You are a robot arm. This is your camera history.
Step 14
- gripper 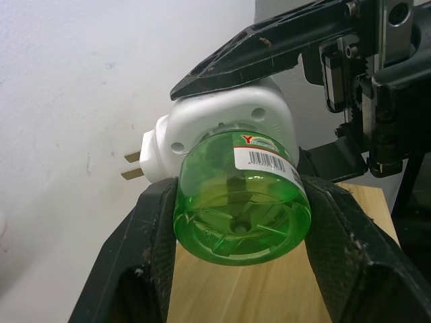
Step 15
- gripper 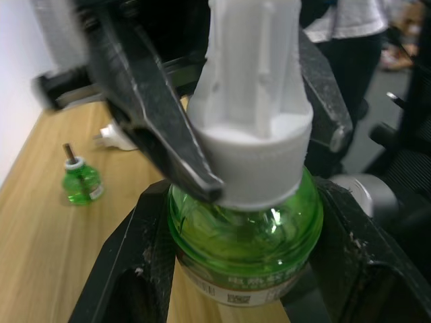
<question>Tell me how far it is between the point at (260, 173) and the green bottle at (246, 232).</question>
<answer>1.7 cm</answer>
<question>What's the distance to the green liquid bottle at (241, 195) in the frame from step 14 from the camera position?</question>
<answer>7.5 cm</answer>
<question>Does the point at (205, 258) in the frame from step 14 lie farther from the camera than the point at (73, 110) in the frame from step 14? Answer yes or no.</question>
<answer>no</answer>
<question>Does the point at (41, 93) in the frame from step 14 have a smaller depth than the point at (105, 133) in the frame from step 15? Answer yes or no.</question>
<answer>yes</answer>
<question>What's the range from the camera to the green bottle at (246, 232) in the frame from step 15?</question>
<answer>6.4 cm</answer>
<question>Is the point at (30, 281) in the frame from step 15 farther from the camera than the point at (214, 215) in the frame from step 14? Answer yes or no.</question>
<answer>yes</answer>
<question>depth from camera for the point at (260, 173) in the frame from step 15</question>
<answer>5.4 cm</answer>
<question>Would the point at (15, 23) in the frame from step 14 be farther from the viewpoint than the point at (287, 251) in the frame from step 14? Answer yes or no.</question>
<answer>yes</answer>
